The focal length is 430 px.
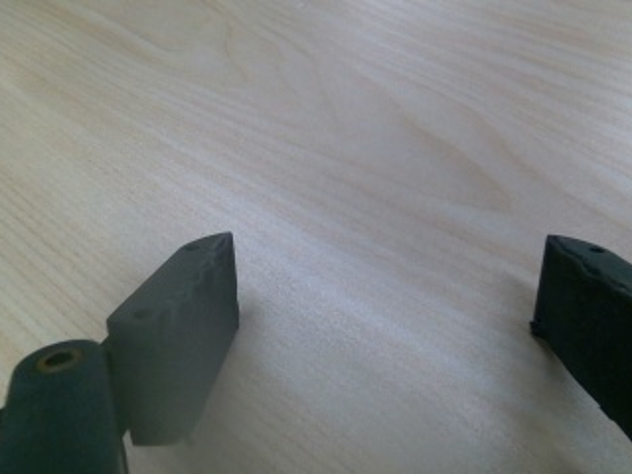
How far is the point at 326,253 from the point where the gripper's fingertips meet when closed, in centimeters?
1.5

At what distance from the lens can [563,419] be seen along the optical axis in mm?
90

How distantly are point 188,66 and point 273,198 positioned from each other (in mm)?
66

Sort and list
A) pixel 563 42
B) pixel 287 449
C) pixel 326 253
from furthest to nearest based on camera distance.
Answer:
pixel 563 42, pixel 326 253, pixel 287 449

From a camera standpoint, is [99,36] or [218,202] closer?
[218,202]

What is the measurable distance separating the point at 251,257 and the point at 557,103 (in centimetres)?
11.0

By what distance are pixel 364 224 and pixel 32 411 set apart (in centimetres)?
8.4

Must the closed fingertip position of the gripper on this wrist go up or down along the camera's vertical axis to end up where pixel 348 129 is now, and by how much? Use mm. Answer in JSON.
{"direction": "up", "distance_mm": 40}

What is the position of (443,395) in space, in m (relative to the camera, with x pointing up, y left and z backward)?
(-0.036, -0.029, -0.095)

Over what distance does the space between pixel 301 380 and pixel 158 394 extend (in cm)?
4.1

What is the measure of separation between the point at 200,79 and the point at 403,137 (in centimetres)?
7.3

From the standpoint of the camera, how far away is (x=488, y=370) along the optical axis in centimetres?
9.6

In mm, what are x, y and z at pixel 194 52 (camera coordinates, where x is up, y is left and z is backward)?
(67, 44, -158)

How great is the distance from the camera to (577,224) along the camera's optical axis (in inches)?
4.46

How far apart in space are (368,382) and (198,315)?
4.4cm

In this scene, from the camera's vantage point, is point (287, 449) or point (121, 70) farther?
point (121, 70)

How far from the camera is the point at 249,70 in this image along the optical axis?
15.2 centimetres

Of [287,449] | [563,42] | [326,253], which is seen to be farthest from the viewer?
[563,42]

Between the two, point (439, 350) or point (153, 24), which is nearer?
point (439, 350)

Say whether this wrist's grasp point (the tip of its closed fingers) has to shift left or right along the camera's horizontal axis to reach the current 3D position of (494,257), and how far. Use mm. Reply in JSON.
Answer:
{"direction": "right", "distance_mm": 30}

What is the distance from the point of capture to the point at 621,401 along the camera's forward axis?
0.214ft

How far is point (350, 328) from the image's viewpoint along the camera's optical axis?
10.4 cm

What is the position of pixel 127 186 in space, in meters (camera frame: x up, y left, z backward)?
(0.015, 0.055, -0.130)

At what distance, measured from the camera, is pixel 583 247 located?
0.079m

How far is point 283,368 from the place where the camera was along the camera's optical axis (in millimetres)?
100

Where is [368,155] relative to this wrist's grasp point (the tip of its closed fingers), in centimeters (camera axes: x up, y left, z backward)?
(3.1, 0.2, -1.8)

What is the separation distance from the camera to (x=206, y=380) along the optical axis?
7.7cm
